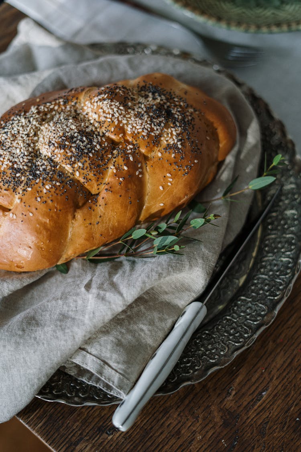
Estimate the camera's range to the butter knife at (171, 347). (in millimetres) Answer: Approx. 417 millimetres
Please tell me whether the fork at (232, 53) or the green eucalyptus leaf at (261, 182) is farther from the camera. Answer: The fork
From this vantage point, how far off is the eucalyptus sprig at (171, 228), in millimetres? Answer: Approx. 456 millimetres
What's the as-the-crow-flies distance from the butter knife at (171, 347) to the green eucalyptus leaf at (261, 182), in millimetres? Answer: Approx. 146 millimetres
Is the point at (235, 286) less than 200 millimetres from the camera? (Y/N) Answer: N
